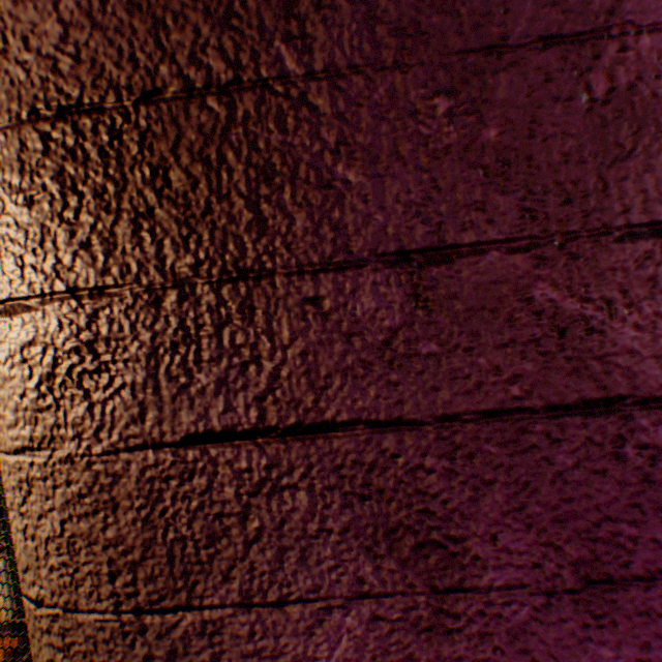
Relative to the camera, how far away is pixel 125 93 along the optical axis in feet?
2.44

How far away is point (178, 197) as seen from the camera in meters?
0.75

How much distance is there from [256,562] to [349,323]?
2.03 ft

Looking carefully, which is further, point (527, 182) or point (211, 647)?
point (211, 647)

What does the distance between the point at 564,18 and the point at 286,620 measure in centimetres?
149

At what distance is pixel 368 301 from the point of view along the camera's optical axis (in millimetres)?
750

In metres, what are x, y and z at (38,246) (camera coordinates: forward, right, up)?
(0.78, -0.69, 0.20)

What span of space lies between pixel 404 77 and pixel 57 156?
81 cm

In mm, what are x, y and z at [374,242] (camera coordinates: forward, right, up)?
(741, 98, 198)

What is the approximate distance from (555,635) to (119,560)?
1.06 meters

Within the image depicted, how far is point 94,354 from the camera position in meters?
0.79

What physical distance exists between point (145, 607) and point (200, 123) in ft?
3.82

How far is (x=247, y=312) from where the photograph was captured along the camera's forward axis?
2.50 feet

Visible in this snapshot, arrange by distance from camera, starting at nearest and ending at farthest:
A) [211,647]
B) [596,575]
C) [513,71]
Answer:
1. [513,71]
2. [596,575]
3. [211,647]

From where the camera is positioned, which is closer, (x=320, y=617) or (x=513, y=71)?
(x=513, y=71)

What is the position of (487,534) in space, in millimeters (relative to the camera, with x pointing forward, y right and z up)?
(771, 365, -473)

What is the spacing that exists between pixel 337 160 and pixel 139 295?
0.55m

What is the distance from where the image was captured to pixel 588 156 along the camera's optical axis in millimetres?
711

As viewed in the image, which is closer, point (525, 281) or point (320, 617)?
point (525, 281)

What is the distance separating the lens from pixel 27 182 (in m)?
0.78

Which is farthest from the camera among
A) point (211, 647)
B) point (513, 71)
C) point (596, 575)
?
point (211, 647)

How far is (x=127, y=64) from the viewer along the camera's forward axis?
0.74 metres

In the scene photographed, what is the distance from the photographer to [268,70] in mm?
729
